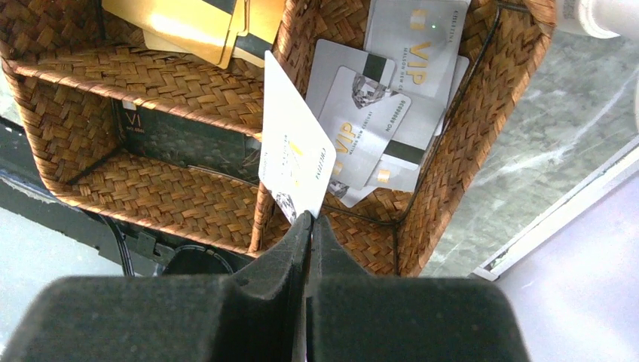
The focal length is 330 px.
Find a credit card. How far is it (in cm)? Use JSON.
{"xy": [365, 109], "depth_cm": 23.2}
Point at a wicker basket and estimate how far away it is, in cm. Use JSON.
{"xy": [71, 71], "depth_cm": 18.6}
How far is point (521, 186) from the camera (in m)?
0.26
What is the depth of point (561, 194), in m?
0.26
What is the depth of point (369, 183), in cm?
26.7
